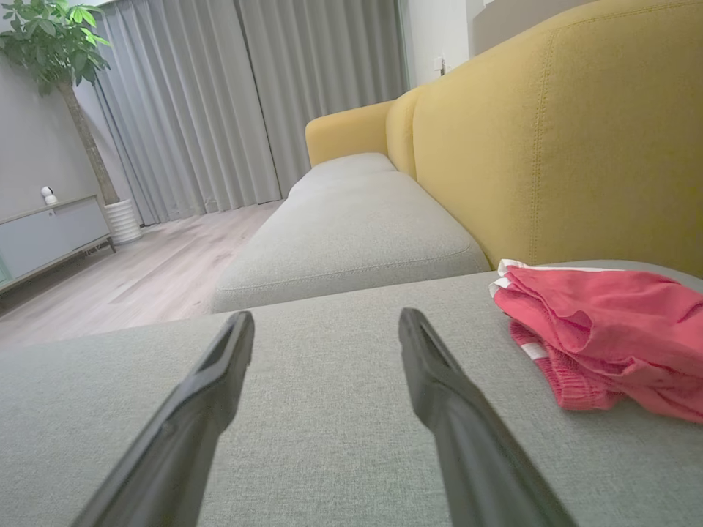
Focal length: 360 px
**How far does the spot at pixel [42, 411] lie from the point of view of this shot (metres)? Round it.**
0.3m

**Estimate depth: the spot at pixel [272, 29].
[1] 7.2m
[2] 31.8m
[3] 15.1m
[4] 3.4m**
[4] 3.4m

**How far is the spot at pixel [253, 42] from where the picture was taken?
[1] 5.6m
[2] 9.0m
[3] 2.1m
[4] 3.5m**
[4] 3.5m

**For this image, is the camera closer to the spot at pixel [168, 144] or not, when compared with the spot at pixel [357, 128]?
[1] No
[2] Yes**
[1] No

